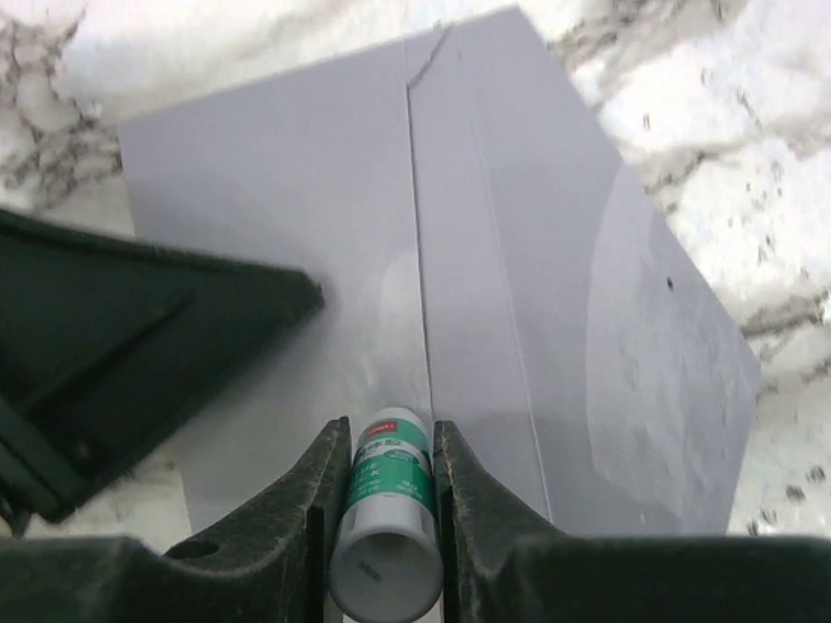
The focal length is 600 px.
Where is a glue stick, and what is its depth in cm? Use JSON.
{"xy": [385, 563], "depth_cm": 10.0}
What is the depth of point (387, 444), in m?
0.132
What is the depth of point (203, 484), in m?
0.188
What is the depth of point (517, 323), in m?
0.170
